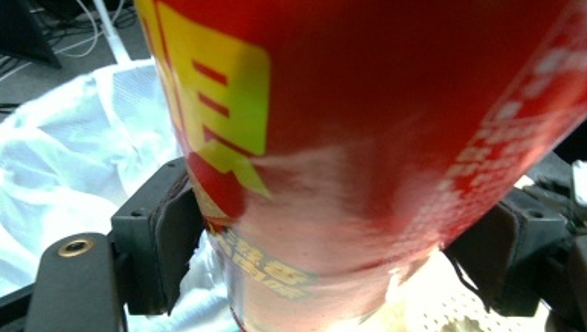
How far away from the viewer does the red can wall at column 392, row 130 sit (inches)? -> Approximately 1.6 in.
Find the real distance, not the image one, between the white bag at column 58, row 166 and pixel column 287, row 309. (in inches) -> Approximately 11.1 in.
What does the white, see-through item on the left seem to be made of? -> It seems to be made of thin mesh fabric or plastic.
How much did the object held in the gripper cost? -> The photo doesn't show what it cost, so I can't tell.
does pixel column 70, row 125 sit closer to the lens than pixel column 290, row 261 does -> No.
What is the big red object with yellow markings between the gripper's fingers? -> A drink can
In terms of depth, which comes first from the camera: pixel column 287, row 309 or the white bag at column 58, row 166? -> Pixel column 287, row 309.
